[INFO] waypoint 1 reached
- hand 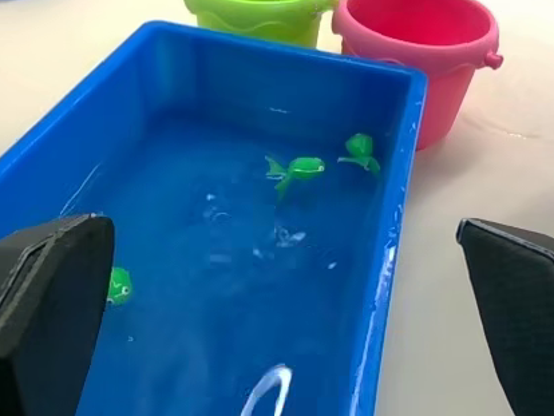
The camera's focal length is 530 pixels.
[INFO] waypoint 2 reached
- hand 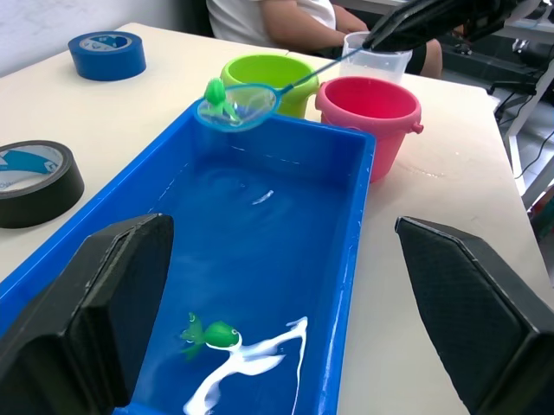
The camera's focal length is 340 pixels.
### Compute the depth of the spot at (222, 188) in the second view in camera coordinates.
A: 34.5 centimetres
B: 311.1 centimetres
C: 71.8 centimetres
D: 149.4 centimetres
A

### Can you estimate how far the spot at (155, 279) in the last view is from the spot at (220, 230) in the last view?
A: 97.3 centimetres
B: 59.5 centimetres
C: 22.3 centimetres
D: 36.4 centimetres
C

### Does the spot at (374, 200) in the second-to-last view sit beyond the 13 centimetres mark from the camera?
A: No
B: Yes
B

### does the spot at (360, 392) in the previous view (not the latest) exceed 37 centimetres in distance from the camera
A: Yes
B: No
B

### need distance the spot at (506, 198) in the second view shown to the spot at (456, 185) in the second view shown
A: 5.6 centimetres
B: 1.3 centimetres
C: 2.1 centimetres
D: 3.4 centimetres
A

